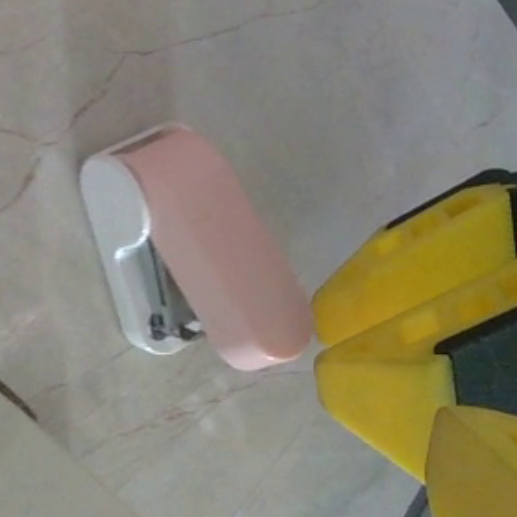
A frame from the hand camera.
| the pink lid at (215,244) width, estimated | 2.6 centimeters |
| the pink lid at (215,244) depth estimate | 17.6 centimeters |
| the pink lid at (215,244) max extent | 6.2 centimeters |
